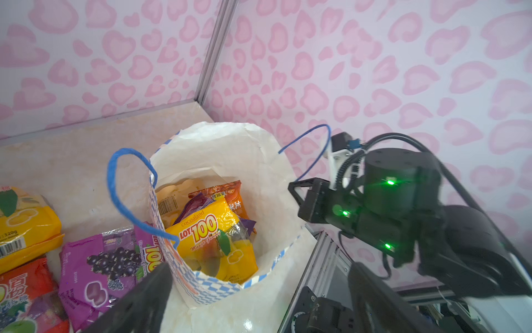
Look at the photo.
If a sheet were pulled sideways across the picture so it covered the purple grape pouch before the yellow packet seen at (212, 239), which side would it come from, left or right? left
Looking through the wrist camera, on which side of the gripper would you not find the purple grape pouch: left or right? right
